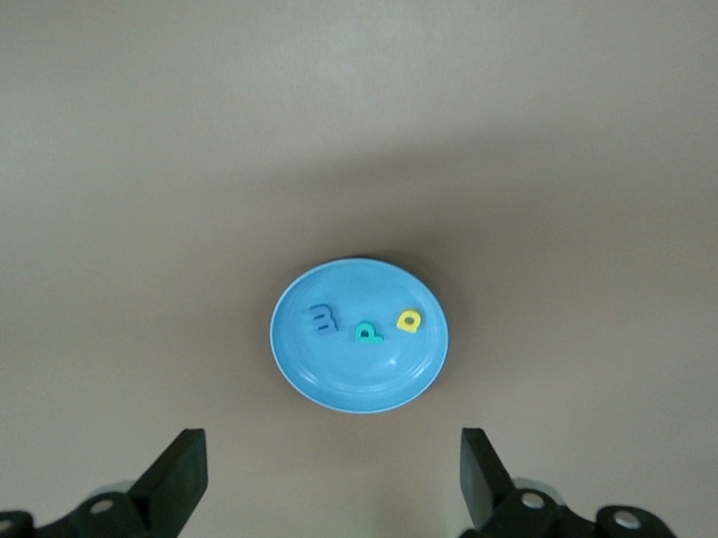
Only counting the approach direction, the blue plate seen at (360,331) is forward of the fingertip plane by 0.327 m.
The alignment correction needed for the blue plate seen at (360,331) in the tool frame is 0.008 m right and 0.031 m down.
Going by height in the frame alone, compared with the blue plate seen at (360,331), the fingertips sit lower.
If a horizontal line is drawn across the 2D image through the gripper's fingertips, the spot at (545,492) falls below it.
